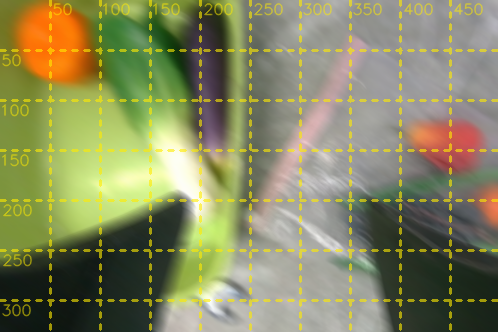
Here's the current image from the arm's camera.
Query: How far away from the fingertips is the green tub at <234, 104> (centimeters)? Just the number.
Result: 16.9
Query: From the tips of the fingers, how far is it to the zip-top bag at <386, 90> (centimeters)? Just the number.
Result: 27.8
